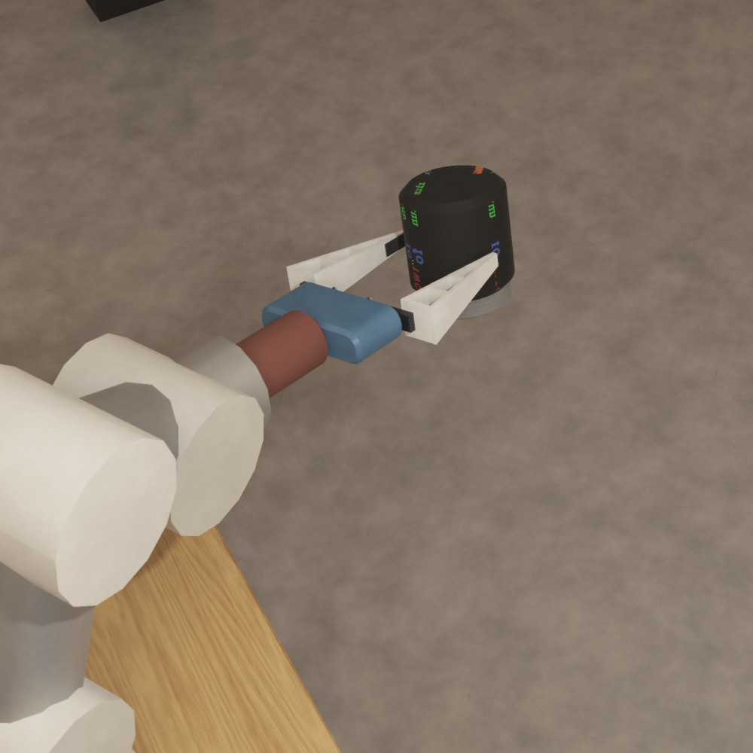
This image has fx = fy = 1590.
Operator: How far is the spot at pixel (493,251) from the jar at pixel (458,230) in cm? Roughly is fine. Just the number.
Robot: 3
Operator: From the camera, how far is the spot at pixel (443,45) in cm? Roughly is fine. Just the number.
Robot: 290
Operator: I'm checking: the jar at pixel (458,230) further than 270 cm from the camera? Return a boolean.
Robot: False
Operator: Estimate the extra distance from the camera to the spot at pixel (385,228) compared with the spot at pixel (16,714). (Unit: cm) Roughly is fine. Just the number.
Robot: 171
